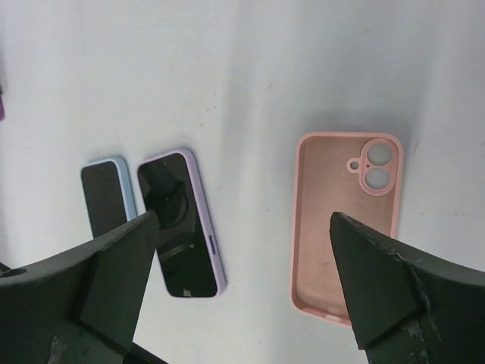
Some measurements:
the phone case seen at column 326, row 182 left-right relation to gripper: Right
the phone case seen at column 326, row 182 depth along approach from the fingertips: 6.7 centimeters
